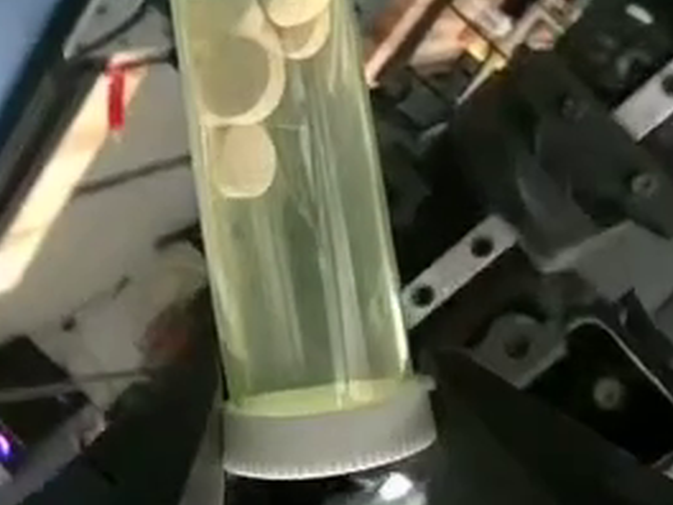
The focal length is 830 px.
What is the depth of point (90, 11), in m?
0.555
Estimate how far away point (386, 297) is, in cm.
9.7
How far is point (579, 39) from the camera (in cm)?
20.6
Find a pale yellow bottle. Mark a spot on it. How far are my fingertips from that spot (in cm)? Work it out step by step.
Where the fingertips would meet: pixel (343, 392), depth ≈ 10.9 cm
Pale yellow bottle: pixel (291, 182), depth ≈ 9.6 cm
Ahead = object depth - fingertip depth = 9.6 - 10.9 = -1.3 cm
Right of the fingertips ≈ -0.7 cm
Down from the fingertips ≈ -2.6 cm
Straight-line distance = sqrt(ahead^2 + right^2 + down^2) = sqrt((-1.3)^2 + (-0.7)^2 + (-2.6)^2) = 3.0 cm
